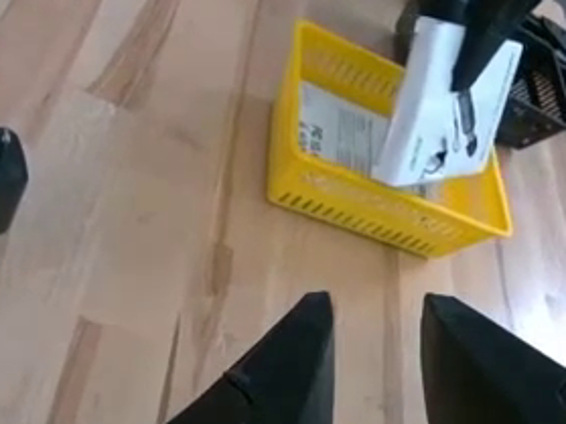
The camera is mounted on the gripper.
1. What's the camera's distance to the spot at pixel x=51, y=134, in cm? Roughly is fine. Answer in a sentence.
The camera sees the spot at pixel x=51, y=134 at a depth of 34 cm.
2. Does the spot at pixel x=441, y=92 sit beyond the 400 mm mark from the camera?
no
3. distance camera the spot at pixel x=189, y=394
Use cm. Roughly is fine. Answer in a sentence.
The z-distance from the camera to the spot at pixel x=189, y=394 is 30 cm.
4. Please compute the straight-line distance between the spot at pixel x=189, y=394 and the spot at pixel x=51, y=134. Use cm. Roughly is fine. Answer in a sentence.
The straight-line distance between the spot at pixel x=189, y=394 and the spot at pixel x=51, y=134 is 15 cm.
